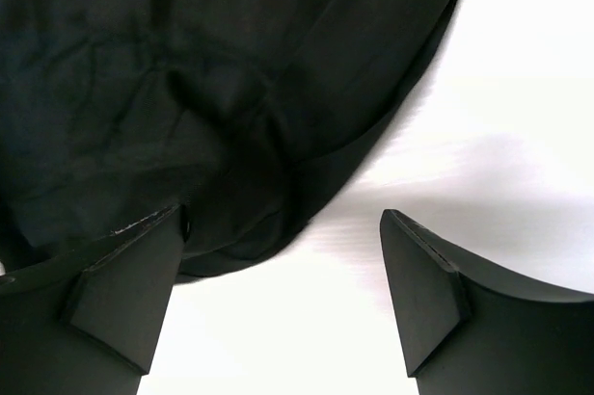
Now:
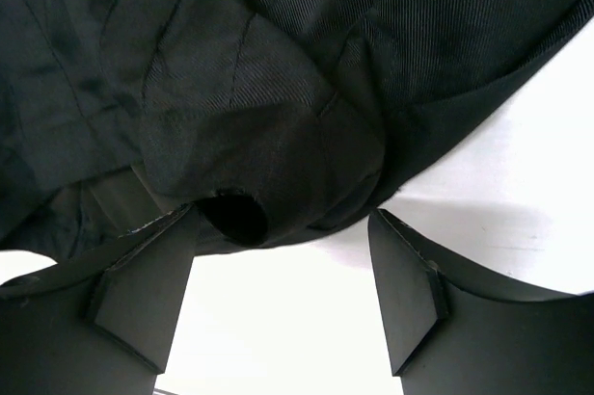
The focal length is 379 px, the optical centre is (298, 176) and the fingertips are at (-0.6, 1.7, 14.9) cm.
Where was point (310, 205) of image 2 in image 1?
[217, 236]
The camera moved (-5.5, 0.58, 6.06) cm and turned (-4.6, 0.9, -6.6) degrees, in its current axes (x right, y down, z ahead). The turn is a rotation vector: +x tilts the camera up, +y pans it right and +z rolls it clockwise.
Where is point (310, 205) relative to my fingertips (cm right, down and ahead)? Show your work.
In image 1: (217, 236)
Lens distortion: small
With the camera's turn undone = (217, 236) rotated by (4.6, -0.9, 6.6) degrees = (207, 195)
Shift in x = 207 - 310 = -103 px
Pixels from centre = 207 - 298 = -91 px
Depth = (focal length · move right - pixels from centre · move ahead) / shift = (379 · (-5.5) - (-91) · 6.06) / (-103) = (-2084.5 - (-551.46)) / (-103) = -1533.04 / (-103) = 14.9 cm
Right of the camera = (x - centre x) · depth / focal length = (310 - 298) · 14.9 / 379 = 0.5 cm
Down from the camera = (y - centre y) · depth / focal length = (205 - 176) · 14.9 / 379 = 1.1 cm
From the fingertips = (right, down, depth) - fingertips = (0.5, 1.1, 14.9) - (-0.6, 1.7, 14.9) = (1.1, -0.6, 0.0) cm
Between the fingers? yes
